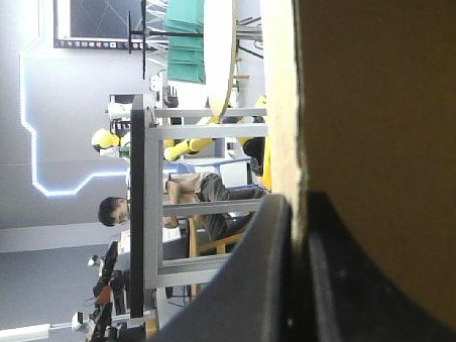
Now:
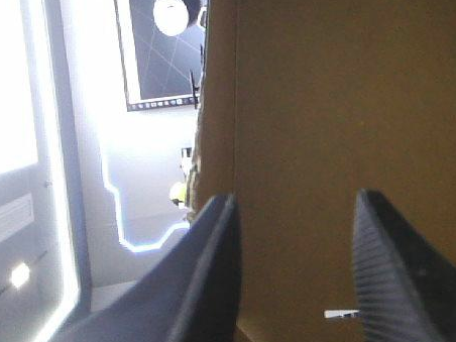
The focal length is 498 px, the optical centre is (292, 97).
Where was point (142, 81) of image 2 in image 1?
[74, 17]
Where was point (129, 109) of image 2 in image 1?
[56, 45]
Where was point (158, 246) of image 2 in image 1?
[74, 192]
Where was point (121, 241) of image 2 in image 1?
[34, 184]
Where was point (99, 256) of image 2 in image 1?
[7, 196]
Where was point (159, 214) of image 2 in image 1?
[79, 159]
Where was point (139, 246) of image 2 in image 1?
[54, 191]
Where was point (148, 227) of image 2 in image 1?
[65, 172]
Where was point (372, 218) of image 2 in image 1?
on the gripper
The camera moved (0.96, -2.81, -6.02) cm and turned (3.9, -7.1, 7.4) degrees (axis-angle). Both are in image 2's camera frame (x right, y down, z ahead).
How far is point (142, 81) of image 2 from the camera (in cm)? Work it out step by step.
In image 1: (74, 17)
Lens distortion: small
With the camera's turn undone = (74, 17) rotated by (-3.9, 7.1, -7.4) degrees = (139, 78)
Disparity in x = 139 - 142 = -3 px, too small to triangulate
Depth by eye: about 542.6 cm
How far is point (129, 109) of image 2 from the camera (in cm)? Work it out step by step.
In image 1: (56, 45)
Lens distortion: small
With the camera's turn undone = (56, 45) rotated by (-3.9, 7.1, -7.4) degrees = (126, 106)
Disparity in x = 126 - 129 = -3 px, too small to triangulate
Depth by eye: about 537.5 cm
